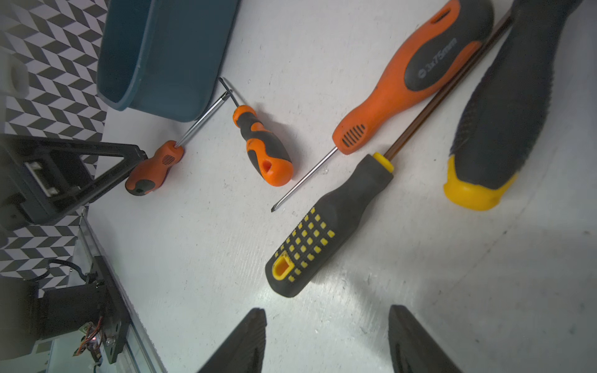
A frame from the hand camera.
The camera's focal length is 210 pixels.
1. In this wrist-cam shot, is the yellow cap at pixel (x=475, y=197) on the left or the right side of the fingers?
right
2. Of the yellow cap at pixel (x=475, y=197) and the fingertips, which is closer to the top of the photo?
the yellow cap at pixel (x=475, y=197)
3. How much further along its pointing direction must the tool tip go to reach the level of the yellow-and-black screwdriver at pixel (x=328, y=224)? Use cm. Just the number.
2.9
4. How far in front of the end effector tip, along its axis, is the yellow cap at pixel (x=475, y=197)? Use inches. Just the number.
0.3
